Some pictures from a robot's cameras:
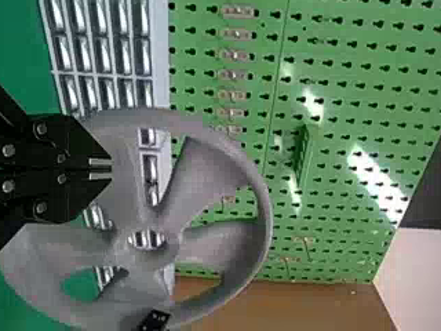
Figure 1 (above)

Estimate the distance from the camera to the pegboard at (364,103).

31.3 inches

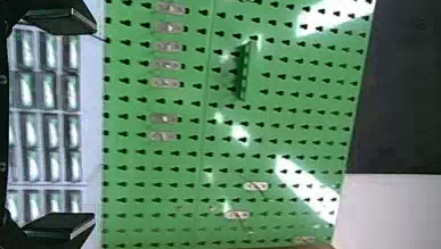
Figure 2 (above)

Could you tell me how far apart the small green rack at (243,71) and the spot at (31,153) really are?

21.0 inches

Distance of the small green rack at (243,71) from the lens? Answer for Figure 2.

26.7 inches

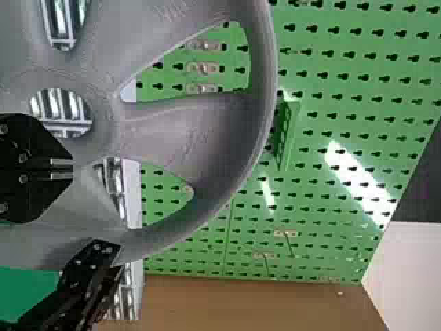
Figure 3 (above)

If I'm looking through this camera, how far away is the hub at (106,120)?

7.4 inches

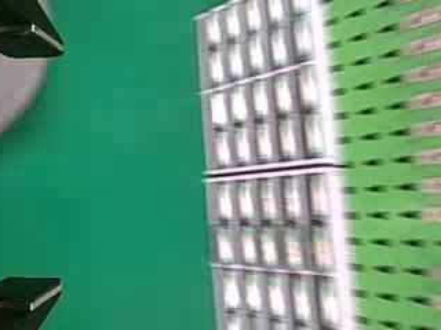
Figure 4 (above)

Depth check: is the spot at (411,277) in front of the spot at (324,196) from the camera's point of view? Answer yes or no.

No

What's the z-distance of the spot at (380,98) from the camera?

22.5 inches

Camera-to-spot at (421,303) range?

20.8 inches

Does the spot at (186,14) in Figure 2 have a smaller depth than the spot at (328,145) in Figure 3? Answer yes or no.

Yes

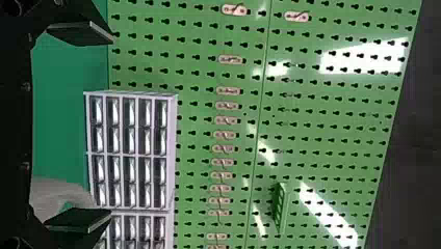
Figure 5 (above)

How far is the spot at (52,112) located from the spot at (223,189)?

22.2 inches

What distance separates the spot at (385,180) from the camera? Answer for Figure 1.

35.7 inches

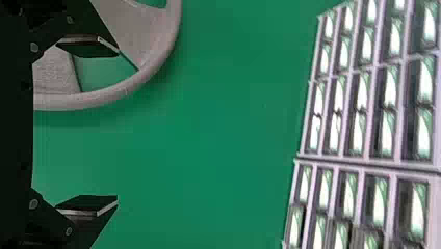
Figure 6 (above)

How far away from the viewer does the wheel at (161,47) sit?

13.8 inches

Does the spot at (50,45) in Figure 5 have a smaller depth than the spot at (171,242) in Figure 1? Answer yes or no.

No

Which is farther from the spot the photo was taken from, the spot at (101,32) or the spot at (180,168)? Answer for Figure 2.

The spot at (180,168)

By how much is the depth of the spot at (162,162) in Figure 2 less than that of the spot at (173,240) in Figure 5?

4.8 inches

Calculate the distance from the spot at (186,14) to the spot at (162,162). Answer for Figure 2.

16.6 inches

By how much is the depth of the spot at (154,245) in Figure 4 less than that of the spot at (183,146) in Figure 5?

12.3 inches

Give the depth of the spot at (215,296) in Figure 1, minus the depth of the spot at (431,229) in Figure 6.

5.1 inches

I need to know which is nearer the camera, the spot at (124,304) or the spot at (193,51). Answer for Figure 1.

The spot at (124,304)

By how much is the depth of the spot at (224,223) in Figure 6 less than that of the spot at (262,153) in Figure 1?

19.4 inches

